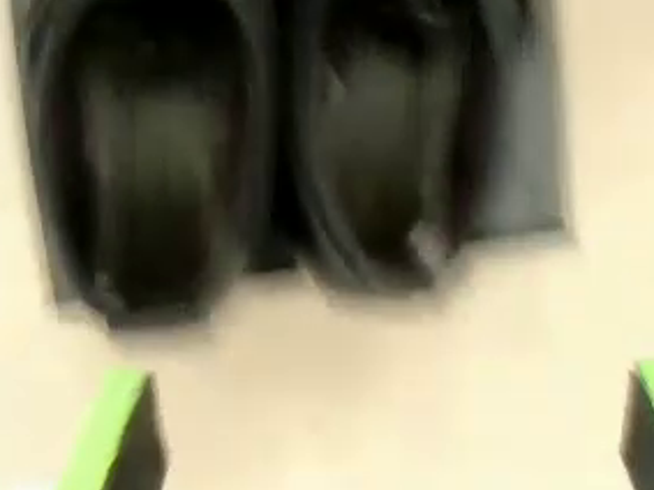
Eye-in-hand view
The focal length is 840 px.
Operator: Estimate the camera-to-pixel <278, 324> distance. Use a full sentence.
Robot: The estimated depth of pixel <278, 324> from the camera is 0.380 meters.
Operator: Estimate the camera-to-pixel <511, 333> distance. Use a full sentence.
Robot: The estimated depth of pixel <511, 333> from the camera is 0.388 meters.
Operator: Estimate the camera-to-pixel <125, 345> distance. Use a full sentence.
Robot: The estimated depth of pixel <125, 345> from the camera is 0.373 meters.
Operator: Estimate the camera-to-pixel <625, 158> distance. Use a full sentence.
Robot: The estimated depth of pixel <625, 158> from the camera is 0.395 meters.
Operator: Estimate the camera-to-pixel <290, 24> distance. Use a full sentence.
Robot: The estimated depth of pixel <290, 24> from the camera is 0.244 meters.
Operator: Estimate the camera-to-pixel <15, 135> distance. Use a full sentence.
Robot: The estimated depth of pixel <15, 135> from the camera is 0.376 meters.
